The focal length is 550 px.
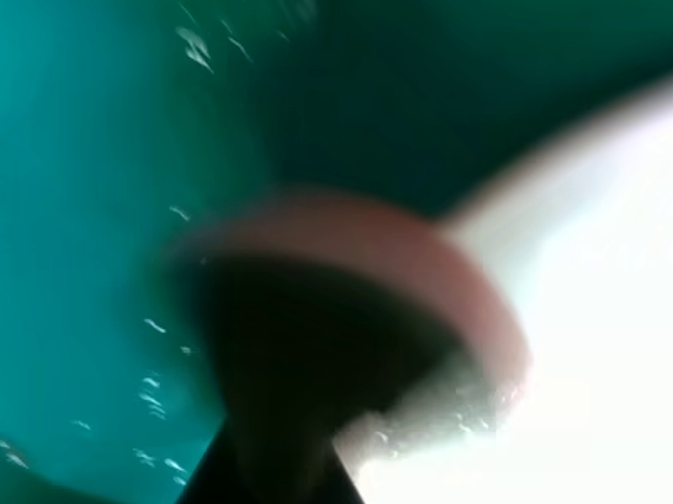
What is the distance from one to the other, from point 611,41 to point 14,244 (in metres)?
0.132

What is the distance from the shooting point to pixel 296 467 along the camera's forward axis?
0.236ft

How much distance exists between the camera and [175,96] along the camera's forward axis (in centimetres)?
10.5

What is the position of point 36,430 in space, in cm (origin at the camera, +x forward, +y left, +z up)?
(15.9, 9.3, -5.6)

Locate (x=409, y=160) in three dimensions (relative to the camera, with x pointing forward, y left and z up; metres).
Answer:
(0.109, -0.014, 0.018)

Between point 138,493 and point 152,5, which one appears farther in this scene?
point 138,493

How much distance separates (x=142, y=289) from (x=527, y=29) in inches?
3.85

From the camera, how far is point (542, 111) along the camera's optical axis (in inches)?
4.06

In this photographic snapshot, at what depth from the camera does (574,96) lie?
0.334 ft

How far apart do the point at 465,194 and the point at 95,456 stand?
0.136m

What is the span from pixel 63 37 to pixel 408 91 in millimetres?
67

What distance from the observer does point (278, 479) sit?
6.9cm

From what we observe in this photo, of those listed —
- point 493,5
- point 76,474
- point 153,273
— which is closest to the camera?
point 493,5

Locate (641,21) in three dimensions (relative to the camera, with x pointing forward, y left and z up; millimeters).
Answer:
(95, -49, 38)

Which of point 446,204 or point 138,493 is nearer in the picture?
point 446,204

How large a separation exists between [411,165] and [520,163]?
0.020 metres

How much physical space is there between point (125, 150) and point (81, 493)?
12.6cm

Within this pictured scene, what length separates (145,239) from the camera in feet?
0.399

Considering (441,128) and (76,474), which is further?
(76,474)

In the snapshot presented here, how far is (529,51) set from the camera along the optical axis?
0.322 ft

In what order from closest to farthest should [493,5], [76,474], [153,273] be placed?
[493,5] → [153,273] → [76,474]

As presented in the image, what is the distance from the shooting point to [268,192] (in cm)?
11.4

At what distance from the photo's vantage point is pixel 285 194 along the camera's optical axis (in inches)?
4.48
